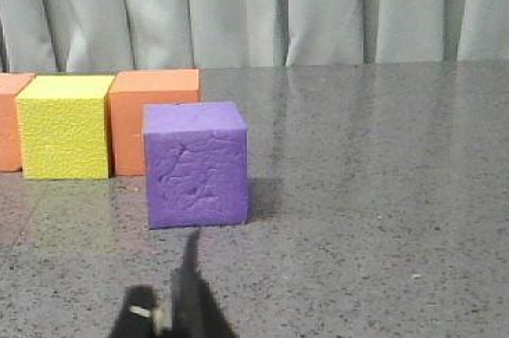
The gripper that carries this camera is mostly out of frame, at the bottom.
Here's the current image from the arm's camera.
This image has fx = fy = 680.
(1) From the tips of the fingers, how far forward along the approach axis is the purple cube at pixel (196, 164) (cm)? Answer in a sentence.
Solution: The along-axis distance from the fingertips to the purple cube at pixel (196, 164) works out to 25.7 cm.
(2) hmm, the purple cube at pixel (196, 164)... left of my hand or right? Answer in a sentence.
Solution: Compared with the jaws, the purple cube at pixel (196, 164) is off to the right.
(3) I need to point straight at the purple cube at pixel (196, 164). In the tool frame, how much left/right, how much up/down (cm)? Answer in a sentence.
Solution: Aligning the claw with the purple cube at pixel (196, 164) in the gripper's own frame takes 1.7 cm right and 7.1 cm down.
